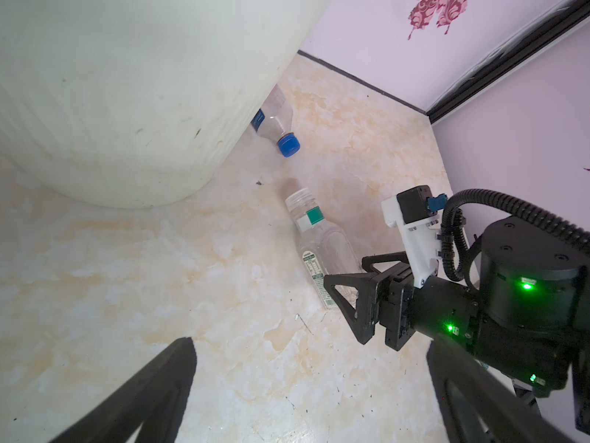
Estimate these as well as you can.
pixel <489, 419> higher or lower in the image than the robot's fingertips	lower
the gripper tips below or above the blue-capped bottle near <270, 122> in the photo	below
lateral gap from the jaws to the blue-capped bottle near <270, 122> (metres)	left by 0.052
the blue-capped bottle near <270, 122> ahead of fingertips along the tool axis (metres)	0.307
